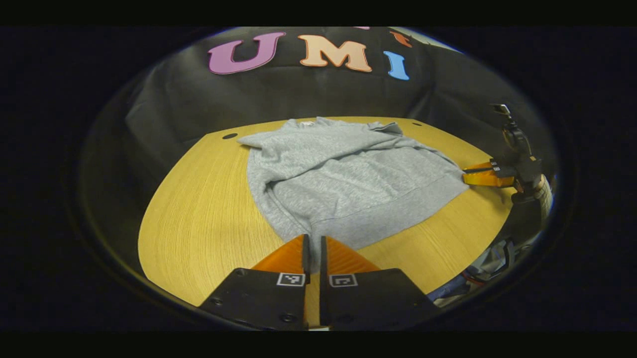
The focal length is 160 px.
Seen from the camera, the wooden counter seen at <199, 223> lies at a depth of 15.8 centimeters.
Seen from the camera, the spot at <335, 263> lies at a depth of 9.0 centimeters.
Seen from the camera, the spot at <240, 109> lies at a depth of 51.4 centimeters.
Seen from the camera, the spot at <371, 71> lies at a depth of 55.1 centimeters.
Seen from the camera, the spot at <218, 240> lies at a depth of 14.3 centimeters.
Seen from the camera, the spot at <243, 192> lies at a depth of 21.6 centimeters.
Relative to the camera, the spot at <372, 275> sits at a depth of 6.9 centimeters.
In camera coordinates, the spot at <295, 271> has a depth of 7.9 centimeters.
